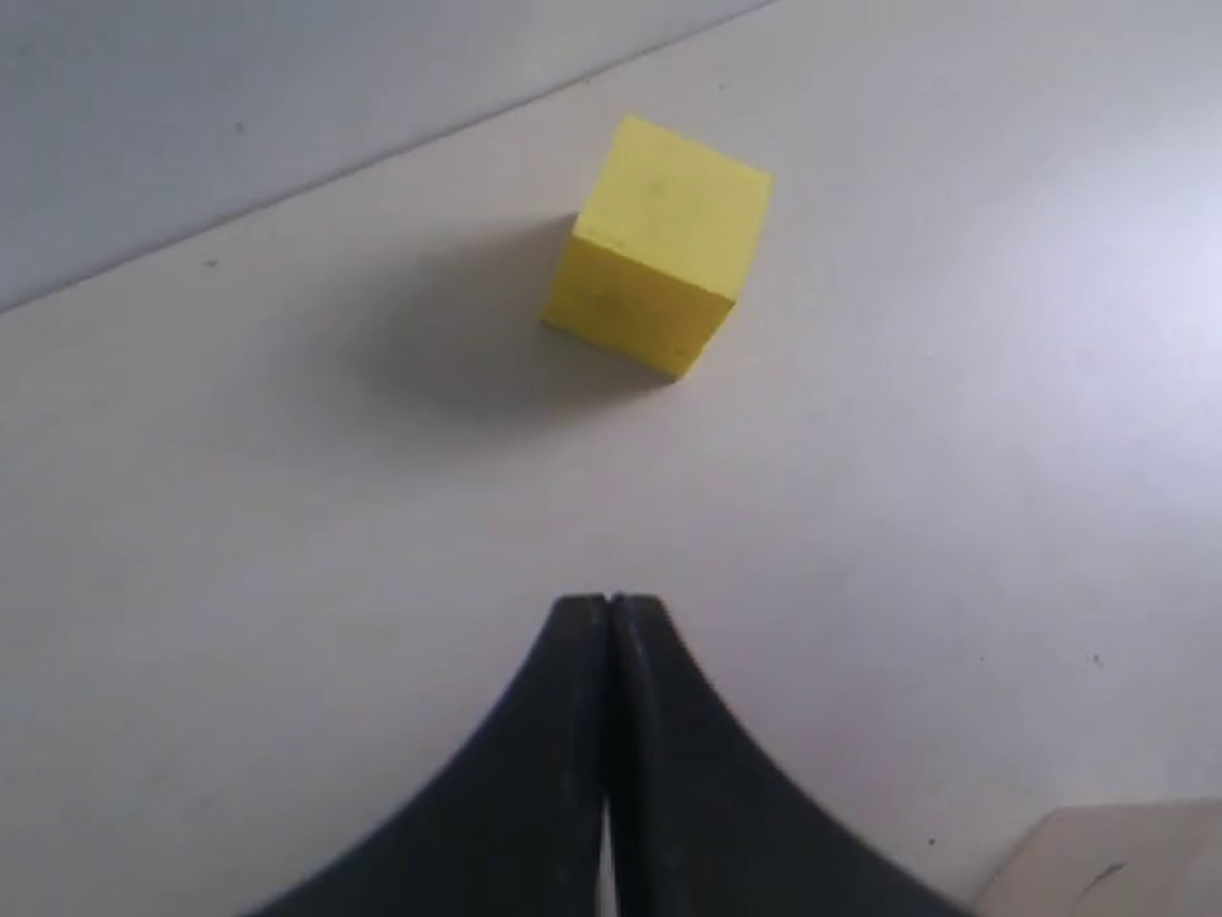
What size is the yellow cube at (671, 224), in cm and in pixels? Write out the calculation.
Physical size ≈ 8.0 cm
Edge pixels: (618, 351), (704, 147)
Apparent size = √((704 − 618)² + (351 − 147)²) = 221 px
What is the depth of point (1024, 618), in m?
0.359
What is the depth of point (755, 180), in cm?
32.7
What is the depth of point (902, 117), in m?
0.459
